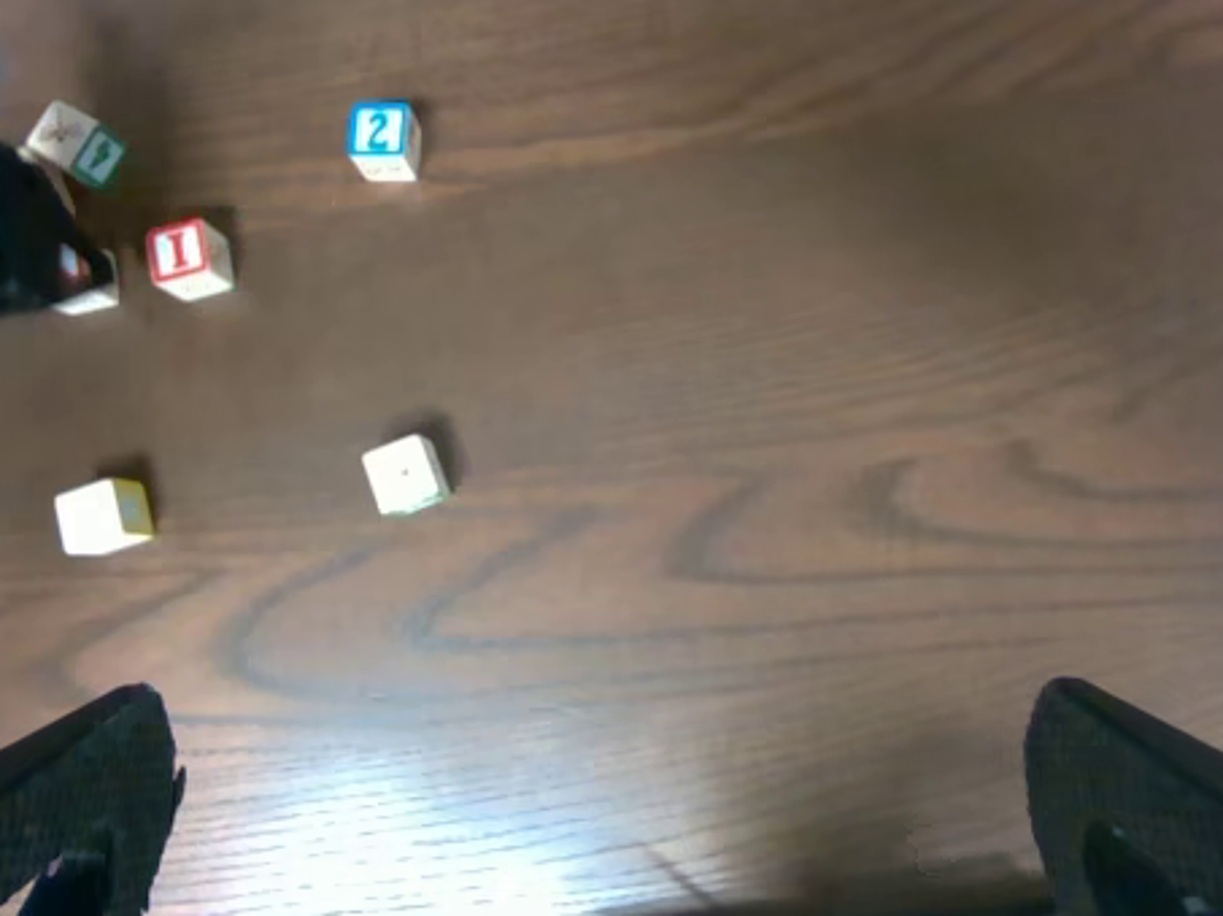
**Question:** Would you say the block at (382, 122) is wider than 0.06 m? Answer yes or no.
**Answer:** No

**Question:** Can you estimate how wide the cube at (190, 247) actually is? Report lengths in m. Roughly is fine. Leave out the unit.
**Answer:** 0.04

